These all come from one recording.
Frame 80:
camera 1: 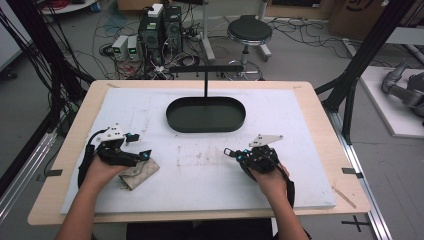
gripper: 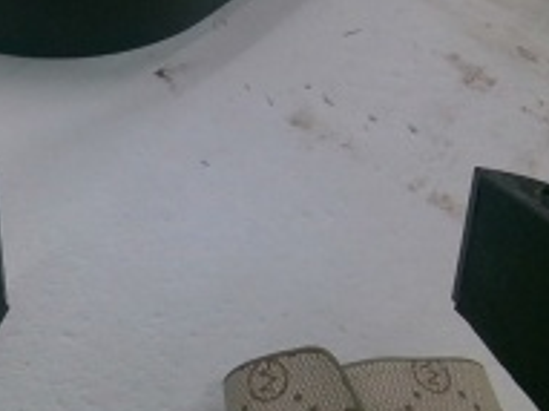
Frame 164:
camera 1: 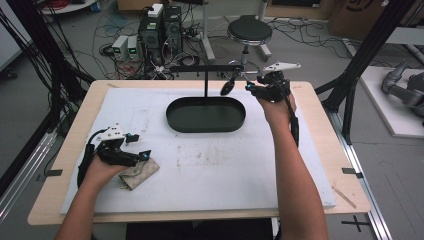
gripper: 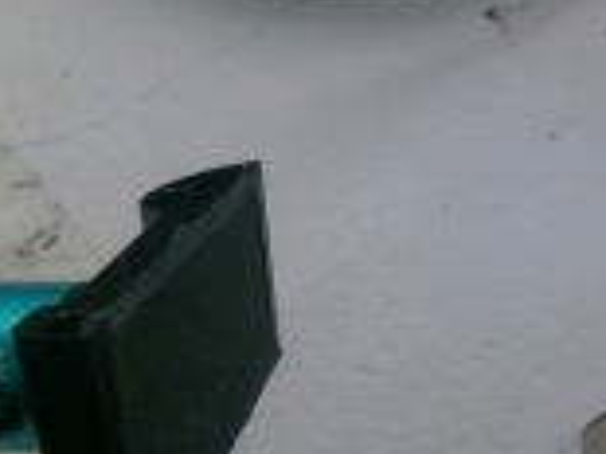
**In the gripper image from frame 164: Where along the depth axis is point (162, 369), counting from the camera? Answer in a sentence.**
I'd say 0.080 meters.

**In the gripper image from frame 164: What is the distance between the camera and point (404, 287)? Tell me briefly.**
Close to 0.167 meters.

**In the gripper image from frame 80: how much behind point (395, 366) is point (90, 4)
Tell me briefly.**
Close to 0.068 meters.

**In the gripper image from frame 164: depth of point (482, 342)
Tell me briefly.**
Roughly 0.157 meters from the viewpoint.

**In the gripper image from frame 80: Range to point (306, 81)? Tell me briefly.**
0.232 meters, roughly.

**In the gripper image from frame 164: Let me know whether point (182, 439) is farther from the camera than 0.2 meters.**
nope

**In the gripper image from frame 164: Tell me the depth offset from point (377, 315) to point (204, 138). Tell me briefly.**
Around 0.033 meters, I think.

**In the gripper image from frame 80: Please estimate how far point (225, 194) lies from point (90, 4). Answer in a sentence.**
I'd say 0.080 meters.

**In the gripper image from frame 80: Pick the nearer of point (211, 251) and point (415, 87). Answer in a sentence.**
Point (211, 251) is the nearer one.

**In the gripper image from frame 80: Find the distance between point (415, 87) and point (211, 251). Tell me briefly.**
Straight line: 0.111 meters.

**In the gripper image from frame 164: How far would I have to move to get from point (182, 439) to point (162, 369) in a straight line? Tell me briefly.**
Around 0.008 meters, point to point.

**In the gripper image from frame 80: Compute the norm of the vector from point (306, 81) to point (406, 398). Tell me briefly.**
Straight line: 0.133 meters.

